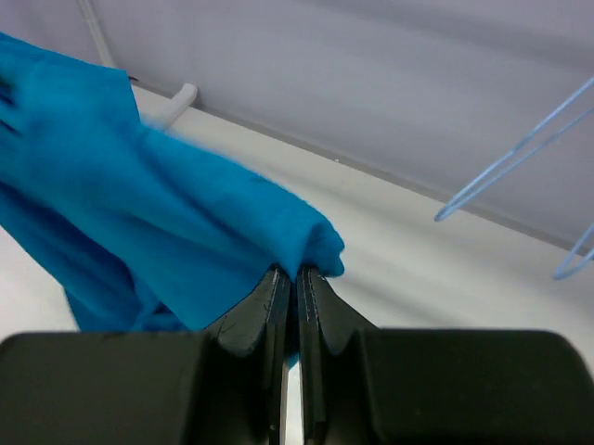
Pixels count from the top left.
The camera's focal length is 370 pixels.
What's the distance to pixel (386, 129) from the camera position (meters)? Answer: 0.672 m
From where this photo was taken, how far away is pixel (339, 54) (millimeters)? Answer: 604 mm
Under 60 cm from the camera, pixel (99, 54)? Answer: no
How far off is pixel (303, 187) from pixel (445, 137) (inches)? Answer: 10.4 in
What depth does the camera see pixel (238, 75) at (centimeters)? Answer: 73.8 cm
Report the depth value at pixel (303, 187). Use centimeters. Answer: 68.3 cm
